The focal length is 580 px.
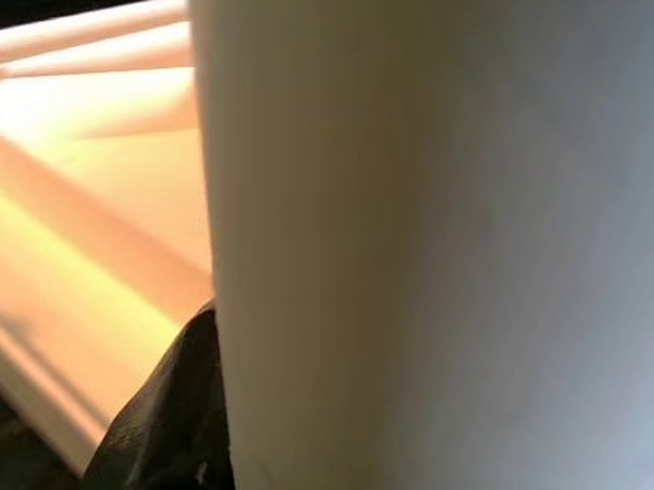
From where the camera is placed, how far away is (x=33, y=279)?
0.19 meters

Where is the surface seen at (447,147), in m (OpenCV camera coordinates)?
(0.009, -0.007, 0.043)

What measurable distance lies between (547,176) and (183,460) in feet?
0.14

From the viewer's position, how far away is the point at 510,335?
49mm

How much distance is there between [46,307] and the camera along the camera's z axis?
0.588 ft

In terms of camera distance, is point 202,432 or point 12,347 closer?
point 202,432

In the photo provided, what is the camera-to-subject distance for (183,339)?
0.230 feet

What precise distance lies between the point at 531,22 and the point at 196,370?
0.05 m

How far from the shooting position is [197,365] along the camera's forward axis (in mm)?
66

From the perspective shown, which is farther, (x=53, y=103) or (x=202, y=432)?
(x=53, y=103)

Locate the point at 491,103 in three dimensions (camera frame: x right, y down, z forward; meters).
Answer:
(0.012, -0.010, 0.042)

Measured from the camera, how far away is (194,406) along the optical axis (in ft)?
0.20

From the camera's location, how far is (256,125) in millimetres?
50

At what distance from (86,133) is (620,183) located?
25.8 centimetres

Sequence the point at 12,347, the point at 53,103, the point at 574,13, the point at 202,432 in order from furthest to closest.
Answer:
the point at 53,103, the point at 12,347, the point at 202,432, the point at 574,13

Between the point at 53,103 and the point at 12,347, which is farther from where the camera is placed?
the point at 53,103

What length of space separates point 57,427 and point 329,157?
13.7 centimetres

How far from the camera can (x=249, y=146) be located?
0.167 ft

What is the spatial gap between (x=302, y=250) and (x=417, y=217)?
1.1cm

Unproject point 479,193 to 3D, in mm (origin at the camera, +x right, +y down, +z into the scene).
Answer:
(12, -4, 44)

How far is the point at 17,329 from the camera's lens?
6.74 inches

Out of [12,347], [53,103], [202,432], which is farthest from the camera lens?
[53,103]
